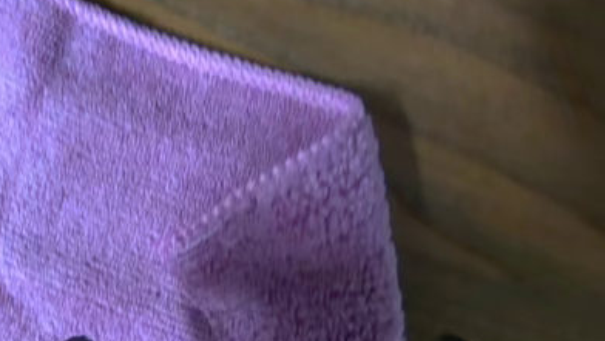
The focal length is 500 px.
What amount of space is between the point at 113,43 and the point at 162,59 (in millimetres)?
14

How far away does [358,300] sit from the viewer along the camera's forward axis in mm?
122

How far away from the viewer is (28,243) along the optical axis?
129mm

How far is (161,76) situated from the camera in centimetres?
13.7

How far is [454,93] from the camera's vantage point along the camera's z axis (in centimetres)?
13.5

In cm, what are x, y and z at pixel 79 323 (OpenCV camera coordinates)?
(-5.9, 4.1, 12.7)

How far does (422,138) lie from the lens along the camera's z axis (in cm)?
13.4

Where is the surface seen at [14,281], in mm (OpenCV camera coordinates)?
(-78, 30, 128)

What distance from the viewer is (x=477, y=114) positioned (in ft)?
0.44

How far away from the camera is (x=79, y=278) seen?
0.421ft

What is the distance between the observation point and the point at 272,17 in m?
0.14

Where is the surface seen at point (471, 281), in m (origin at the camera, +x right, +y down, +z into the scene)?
(0.042, 0.028, 0.129)

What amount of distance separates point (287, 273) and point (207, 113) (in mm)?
48

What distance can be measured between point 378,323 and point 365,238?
0.02 m

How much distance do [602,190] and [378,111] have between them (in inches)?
2.33

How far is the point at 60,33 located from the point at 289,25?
0.06 metres

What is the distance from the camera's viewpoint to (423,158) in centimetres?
13.3

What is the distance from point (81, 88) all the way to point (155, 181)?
0.109 ft
